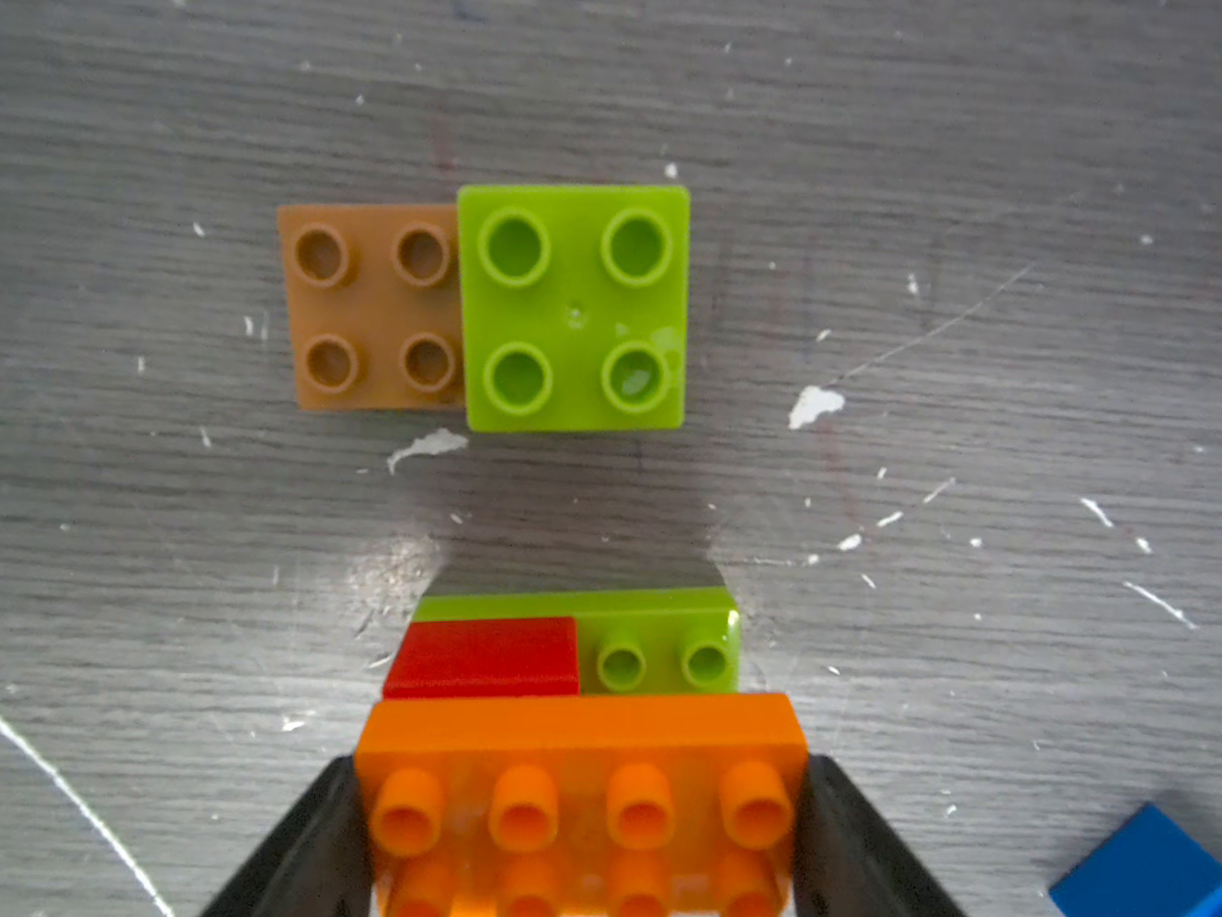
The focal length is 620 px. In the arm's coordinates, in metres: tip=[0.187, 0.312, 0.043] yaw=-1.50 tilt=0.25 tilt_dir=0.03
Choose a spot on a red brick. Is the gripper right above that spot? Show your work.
Red brick: pixel (481, 656)
Where the gripper would land: (606, 785)
Error right in the image ≈ -0.022 m
Error up in the image ≈ 0.012 m
Image right, in the arm's axes = (cos(yaw), sin(yaw)) = (cos(-1.50), sin(-1.50)) = (0.071, -0.997)
Image up, in the arm's axes = (-sin(yaw), cos(yaw)) = (0.997, 0.071)
Move = error right · image right + error up · image up = -0.022 · (0.071, -0.997) + 0.012 · (0.997, 0.071) = (0.010, 0.023) m
Target = tip + move = (0.187, 0.312) + (0.010, 0.023) = (0.197, 0.335) m
Length of the move = √(0.010² + 0.023²) = 0.025 m
Lined up (within 0.02 m)? 0.025 ≥ 0.02, so no
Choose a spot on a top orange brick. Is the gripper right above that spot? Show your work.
Top orange brick: pixel (580, 817)
Where the gripper would land: (606, 785)
Error right in the image ≈ -0.004 m
Error up in the image ≈ 0.002 m
Image right, in the arm's axes = (cos(yaw), sin(yaw)) = (cos(-1.50), sin(-1.50)) = (0.071, -0.997)
Image up, in the arm's axes = (-sin(yaw), cos(yaw)) = (0.997, 0.071)
Move = error right · image right + error up · image up = -0.004 · (0.071, -0.997) + 0.002 · (0.997, 0.071) = (0.002, 0.004) m
Target = tip + move = (0.187, 0.312) + (0.002, 0.004) = (0.189, 0.316) m
Length of the move = √(0.002² + 0.004²) = 0.004 m
Lined up (within 0.02 m)? 0.004 < 0.02, so yes
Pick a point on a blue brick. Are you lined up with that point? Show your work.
Blue brick: pixel (1185, 916)
Where the gripper would land: (606, 785)
Error right in the image ≈ 0.118 m
Error up in the image ≈ -0.045 m
Image right, in the arm's axes = (cos(yaw), sin(yaw)) = (cos(-1.50), sin(-1.50)) = (0.071, -0.997)
Image up, in the arm's axes = (-sin(yaw), cos(yaw)) = (0.997, 0.071)
Move = error right · image right + error up · image up = 0.118 · (0.071, -0.997) + (-0.045) · (0.997, 0.071) = (-0.036, -0.121) m
Target = tip + move = (0.187, 0.312) + (-0.036, -0.121) = (0.151, 0.191) m
Length of the move = √((-0.036)² + (-0.121)²) = 0.126 m
Lined up (within 0.02 m)? 0.126 ≥ 0.02, so no
